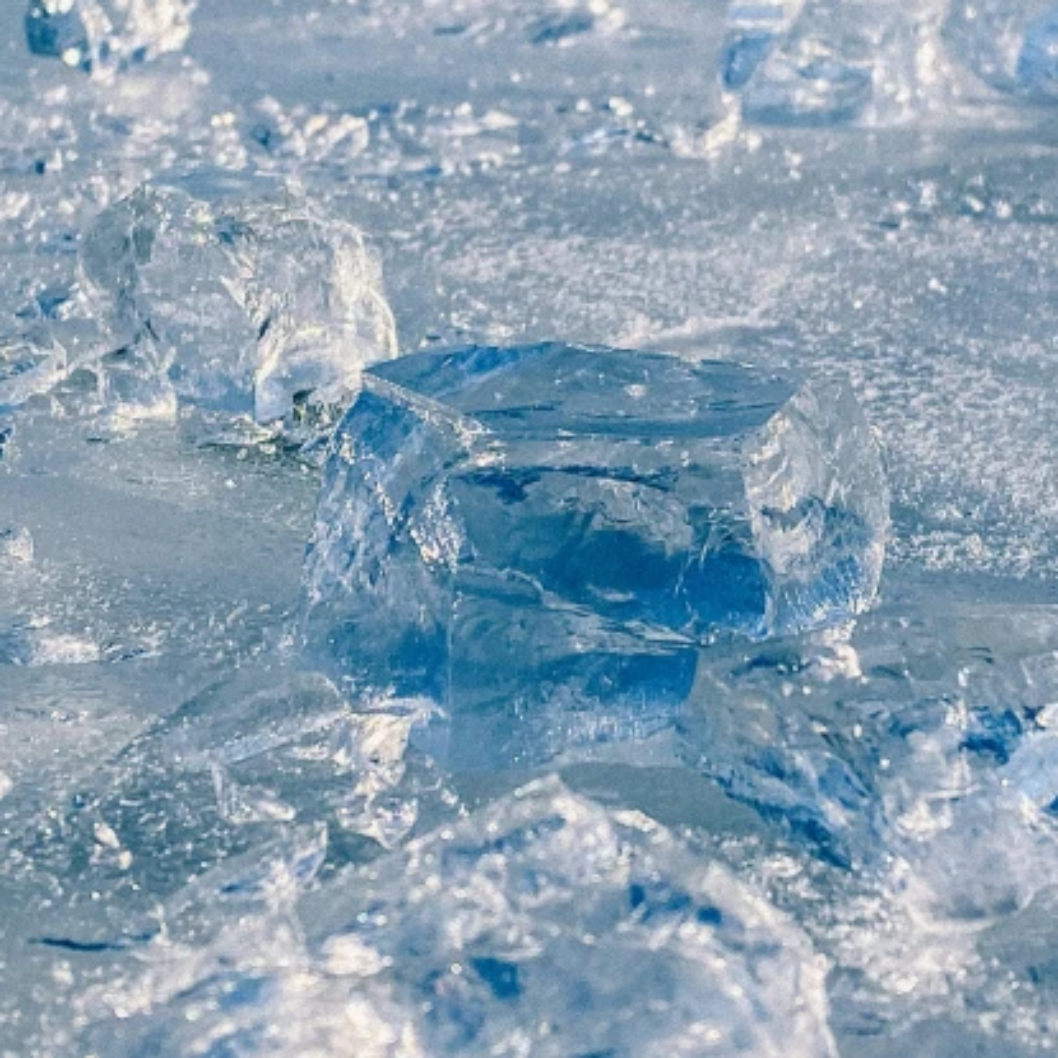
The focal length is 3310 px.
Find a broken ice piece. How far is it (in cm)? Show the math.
Location: (579, 536)
Endpoints: (304, 592), (880, 475)
Apparent span = √((880 − 304)² + (592 − 475)²) = 588 px
Physical span ≈ 20.9 cm
Depth = focal length × physical span / apparent span = 3310 × 20.9 / 588 = 117.7 cm
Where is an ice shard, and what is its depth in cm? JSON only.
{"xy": [944, 753], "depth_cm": 110.1}
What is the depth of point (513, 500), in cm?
117.4
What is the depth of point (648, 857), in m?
1.047
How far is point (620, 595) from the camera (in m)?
1.162
